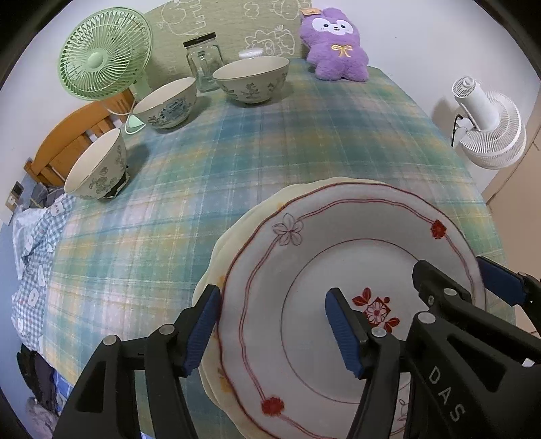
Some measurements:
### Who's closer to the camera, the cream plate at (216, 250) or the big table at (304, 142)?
cream plate

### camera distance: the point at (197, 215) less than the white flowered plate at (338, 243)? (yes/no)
no

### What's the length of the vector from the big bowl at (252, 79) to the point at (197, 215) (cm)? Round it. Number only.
20

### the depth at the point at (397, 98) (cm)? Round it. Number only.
29

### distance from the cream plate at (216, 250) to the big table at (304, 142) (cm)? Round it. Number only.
18

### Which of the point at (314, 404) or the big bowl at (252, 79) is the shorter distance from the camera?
point at (314, 404)

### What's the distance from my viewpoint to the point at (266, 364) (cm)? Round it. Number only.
10

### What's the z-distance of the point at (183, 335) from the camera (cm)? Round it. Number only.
7

